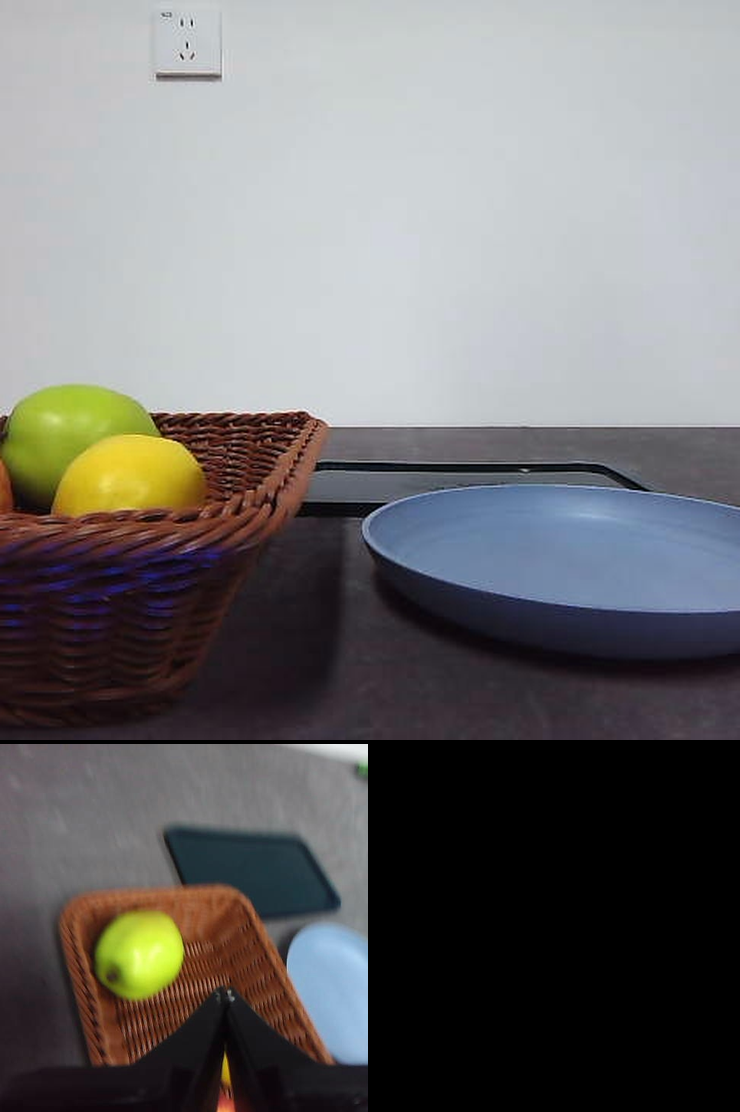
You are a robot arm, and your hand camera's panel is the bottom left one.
the basket at pixel (258, 952) depth:
37 centimetres
the basket at pixel (258, 952) offset from gripper (L/R):
3 centimetres to the right
